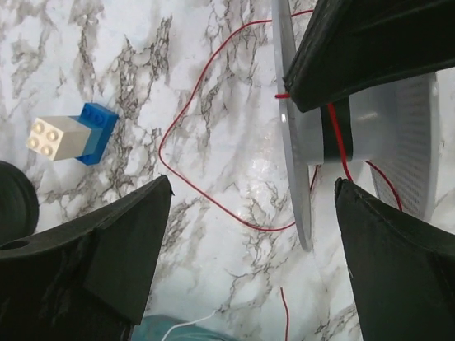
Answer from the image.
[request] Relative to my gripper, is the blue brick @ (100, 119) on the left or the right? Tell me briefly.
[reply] Relative to the end effector, the blue brick @ (100, 119) falls on the left.
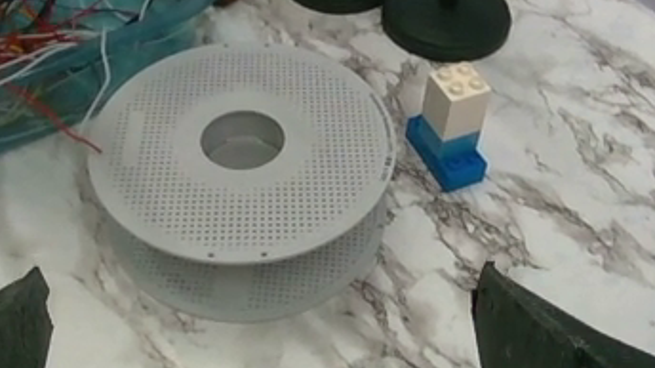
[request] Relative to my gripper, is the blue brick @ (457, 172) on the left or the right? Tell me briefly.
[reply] Relative to the end effector, the blue brick @ (457, 172) falls on the right.
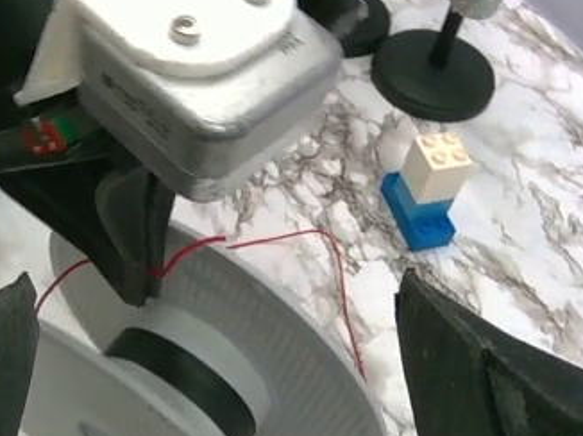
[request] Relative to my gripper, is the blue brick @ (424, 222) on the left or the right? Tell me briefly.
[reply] Relative to the end effector, the blue brick @ (424, 222) falls on the right.
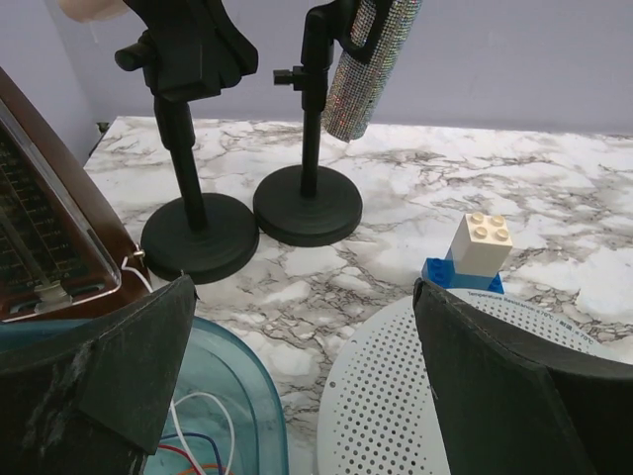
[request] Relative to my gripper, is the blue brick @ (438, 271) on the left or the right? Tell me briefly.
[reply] Relative to the end effector, the blue brick @ (438, 271) falls on the right.
